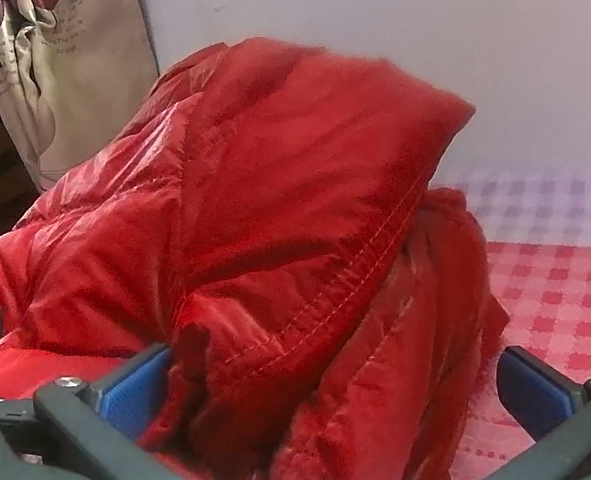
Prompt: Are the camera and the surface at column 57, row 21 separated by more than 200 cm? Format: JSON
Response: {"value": false}

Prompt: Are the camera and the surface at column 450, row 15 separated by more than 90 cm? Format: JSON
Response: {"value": false}

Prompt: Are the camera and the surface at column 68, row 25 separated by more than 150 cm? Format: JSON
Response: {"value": false}

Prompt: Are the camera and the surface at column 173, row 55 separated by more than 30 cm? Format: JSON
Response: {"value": true}

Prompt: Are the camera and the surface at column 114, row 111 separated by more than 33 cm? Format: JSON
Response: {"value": true}

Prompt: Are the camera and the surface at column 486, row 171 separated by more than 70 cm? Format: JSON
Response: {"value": false}

